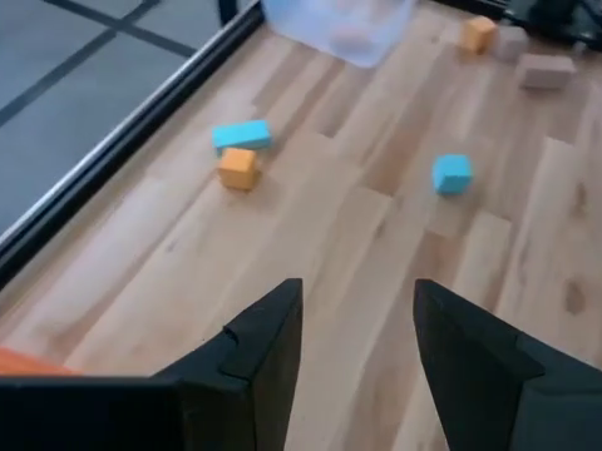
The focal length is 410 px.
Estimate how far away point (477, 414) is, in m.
0.074
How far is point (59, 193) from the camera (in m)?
0.405
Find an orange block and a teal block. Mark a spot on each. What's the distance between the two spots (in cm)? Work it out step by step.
Orange block: at (237, 163), depth ~ 41.1 cm
Teal block: at (452, 173), depth ~ 41.5 cm
Offset in the image plane ~ 21.8 cm
Depth offset = 41.5 - 41.1 = 0.4 cm
Straight-line distance = sqrt(offset in the image plane**2 + depth offset**2) = sqrt(21.8**2 + 0.4**2) = 21.8 cm
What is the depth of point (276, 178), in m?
0.440
